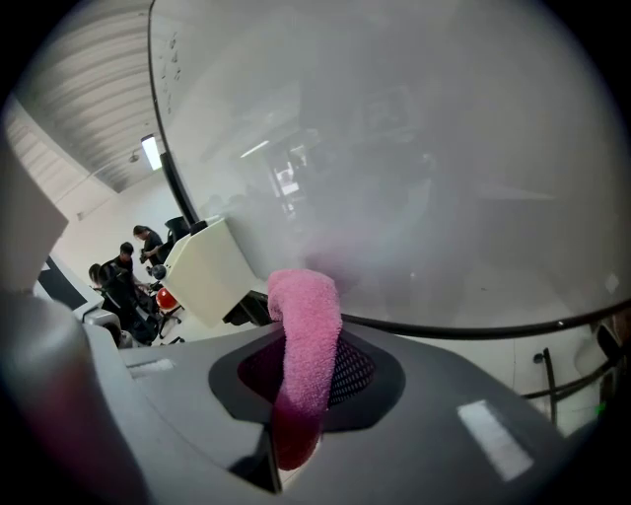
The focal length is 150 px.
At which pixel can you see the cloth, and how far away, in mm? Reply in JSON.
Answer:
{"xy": [306, 306], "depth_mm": 86}

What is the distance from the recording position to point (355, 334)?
7.9cm

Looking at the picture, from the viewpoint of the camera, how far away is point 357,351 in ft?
0.224

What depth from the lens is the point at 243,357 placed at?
5.5 cm

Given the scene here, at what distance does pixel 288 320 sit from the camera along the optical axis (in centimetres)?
8.4

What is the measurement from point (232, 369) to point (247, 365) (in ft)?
0.035

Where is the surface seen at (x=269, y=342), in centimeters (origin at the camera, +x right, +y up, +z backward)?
(-2.3, -4.9, -7.0)

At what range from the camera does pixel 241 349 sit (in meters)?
0.060

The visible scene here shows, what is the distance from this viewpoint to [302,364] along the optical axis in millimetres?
71

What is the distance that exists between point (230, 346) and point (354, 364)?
65 mm

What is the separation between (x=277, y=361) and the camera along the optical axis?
0.074m

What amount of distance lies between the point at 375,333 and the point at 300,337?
0.044 metres

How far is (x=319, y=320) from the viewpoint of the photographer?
8.4 centimetres

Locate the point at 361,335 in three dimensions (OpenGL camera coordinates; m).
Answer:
(0.028, -0.050, -0.077)
